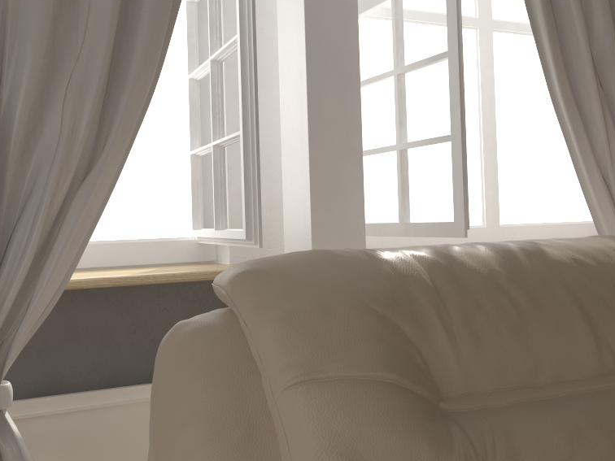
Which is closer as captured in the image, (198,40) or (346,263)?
(346,263)

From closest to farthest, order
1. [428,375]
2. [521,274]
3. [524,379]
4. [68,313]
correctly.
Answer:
[428,375] < [524,379] < [521,274] < [68,313]

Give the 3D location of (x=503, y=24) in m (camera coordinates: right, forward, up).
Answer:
(0.89, 3.27, 0.93)

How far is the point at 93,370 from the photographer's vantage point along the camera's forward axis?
7.64ft

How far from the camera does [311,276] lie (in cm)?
117

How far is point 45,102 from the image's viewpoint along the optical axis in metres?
1.61

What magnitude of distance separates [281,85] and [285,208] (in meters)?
0.42

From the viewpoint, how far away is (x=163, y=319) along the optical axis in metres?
2.44

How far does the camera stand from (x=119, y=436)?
2260 millimetres

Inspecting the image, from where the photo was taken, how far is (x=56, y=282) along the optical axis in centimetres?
159

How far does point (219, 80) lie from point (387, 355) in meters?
1.43

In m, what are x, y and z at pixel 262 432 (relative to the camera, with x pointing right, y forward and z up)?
(-0.07, 1.06, -0.29)

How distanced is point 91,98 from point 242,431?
89 centimetres

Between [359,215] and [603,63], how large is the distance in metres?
0.95

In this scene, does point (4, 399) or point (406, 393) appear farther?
point (4, 399)

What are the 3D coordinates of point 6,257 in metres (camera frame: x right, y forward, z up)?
(-0.65, 1.54, -0.06)

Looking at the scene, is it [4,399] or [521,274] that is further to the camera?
[4,399]

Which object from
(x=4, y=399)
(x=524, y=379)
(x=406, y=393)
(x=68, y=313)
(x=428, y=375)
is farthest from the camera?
(x=68, y=313)

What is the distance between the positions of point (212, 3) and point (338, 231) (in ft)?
2.73

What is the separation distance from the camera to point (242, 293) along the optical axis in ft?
3.86

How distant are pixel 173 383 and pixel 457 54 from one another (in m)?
1.54

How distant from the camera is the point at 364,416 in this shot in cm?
99

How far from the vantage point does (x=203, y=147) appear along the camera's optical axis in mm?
2367
